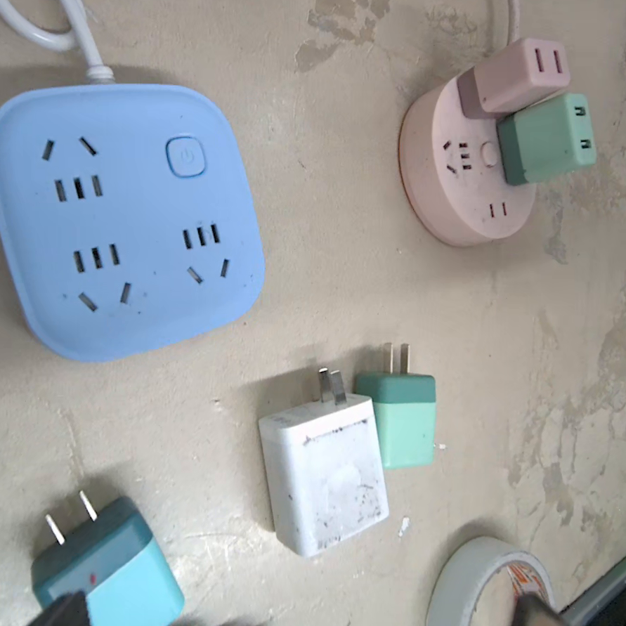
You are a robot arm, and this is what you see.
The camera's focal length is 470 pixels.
Is the blue square power strip near 120,218 too wide to fit in the gripper, which opens to 230 millimetres?
no
To reach the pink round power strip near 456,180 in this image, which way should the cyan plug go vertically?
up
relative to the pink round power strip near 456,180, is the cyan plug left or right in the picture?
left
What horizontal direction, left or right, takes the pink round power strip near 456,180 to the blue square power strip near 120,218 in this picture?
left
Considering only the image's vertical axis, to reach the blue square power strip near 120,218, which way does the cyan plug need to move?
up
